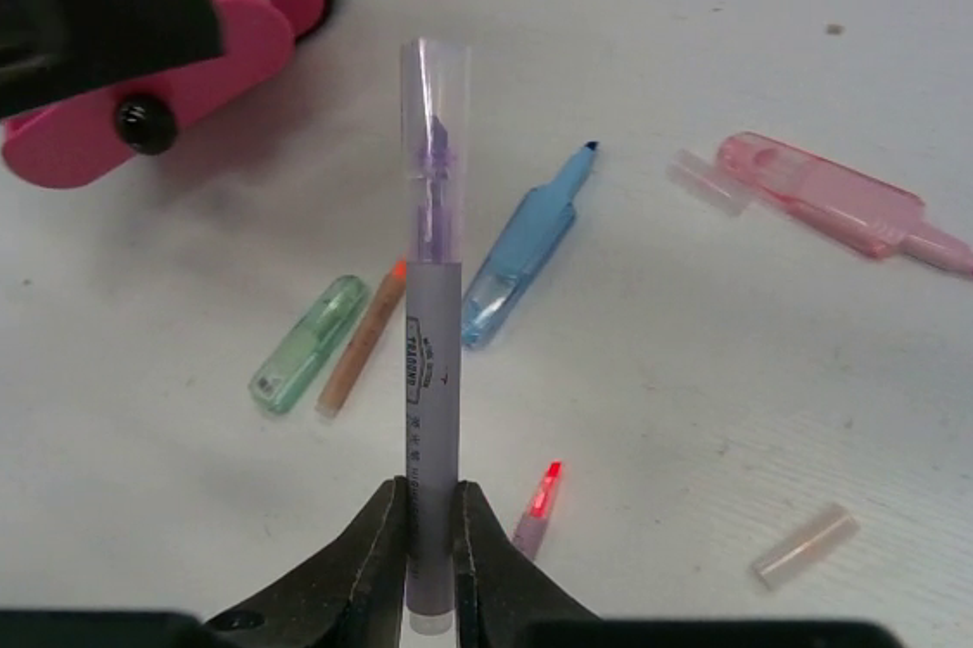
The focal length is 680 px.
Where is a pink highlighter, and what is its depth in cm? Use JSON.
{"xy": [851, 206], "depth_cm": 26.8}
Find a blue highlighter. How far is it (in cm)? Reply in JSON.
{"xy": [540, 222], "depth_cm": 31.9}
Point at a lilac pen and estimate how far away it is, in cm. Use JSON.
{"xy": [432, 256], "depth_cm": 12.7}
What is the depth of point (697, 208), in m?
0.303
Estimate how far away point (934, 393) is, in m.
0.249
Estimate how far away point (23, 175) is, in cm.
37.2
